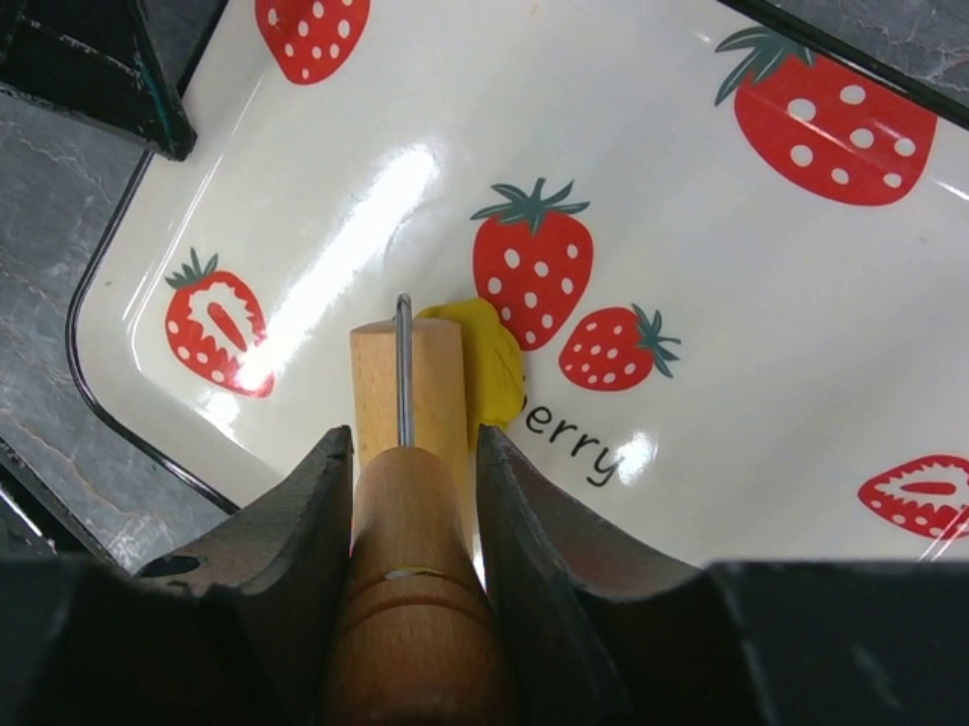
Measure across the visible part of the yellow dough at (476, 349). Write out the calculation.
Physical size ≈ 5.2 cm
Edge pixels: (457, 301), (507, 427)
Size in the image = √((507 - 457)² + (427 - 301)²) = 136 px
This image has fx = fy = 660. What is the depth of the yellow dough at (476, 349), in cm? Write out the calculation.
Depth = focal length × physical size / size in the image = 660 × 5.2 / 136 = 25.2 cm
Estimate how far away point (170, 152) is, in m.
0.265
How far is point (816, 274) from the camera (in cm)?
23.3
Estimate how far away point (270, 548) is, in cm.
8.0
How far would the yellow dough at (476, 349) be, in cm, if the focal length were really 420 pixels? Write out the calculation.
Depth = focal length × physical size / size in the image = 420 × 5.2 / 136 = 16.1 cm
